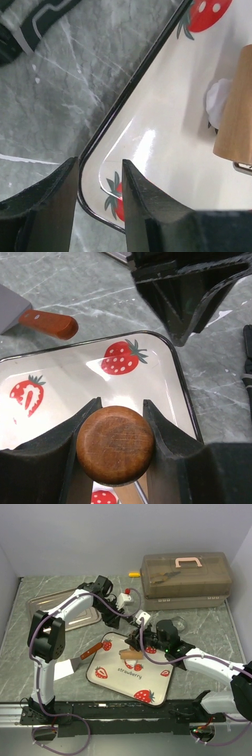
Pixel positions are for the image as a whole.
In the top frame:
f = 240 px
For alignment with the dough seen at (216,96), what lateral step should the arm take (meters)?
0.109 metres right
For alignment with the strawberry plate seen at (164,154), what lateral step should the arm take (meters)?
0.059 metres right
Is the dough seen at (216,96) still farther away than 0.05 metres along the line the tool tip is pointing? Reply YES or NO.
YES
if the hand moves 0.04 metres straight ahead, does it still fall short of the strawberry plate seen at (164,154)
Reply YES or NO.
YES
